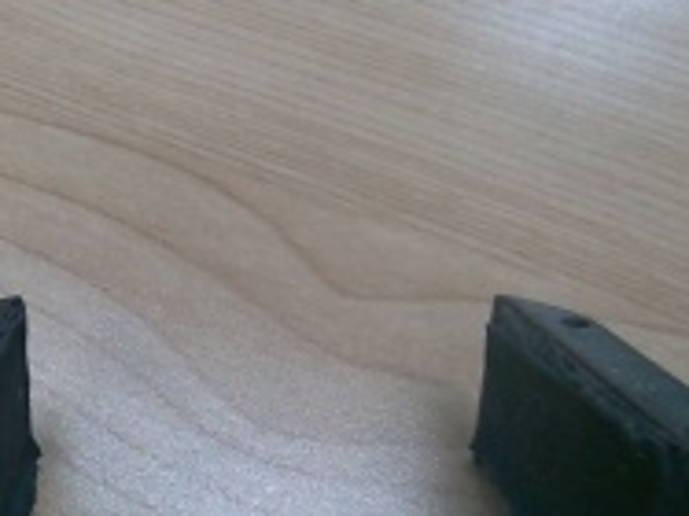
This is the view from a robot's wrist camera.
Query: What distance is the point at (x=521, y=425) from the camera at?
Result: ~0.088 m
Query: Depth estimate for the point at (x=9, y=186), please.
Result: ~0.124 m
Query: how far away is the point at (x=93, y=222) from the camera in this shot
Result: ~0.123 m
Query: Is it the point at (x=333, y=440) or the point at (x=506, y=178) that's farther from the camera?
Result: the point at (x=506, y=178)
Query: How much distance lies between the point at (x=447, y=374) and the point at (x=68, y=469), point to point?
Result: ~0.055 m
Query: What's the range from the camera to the point at (x=68, y=469)?
Result: ~0.101 m
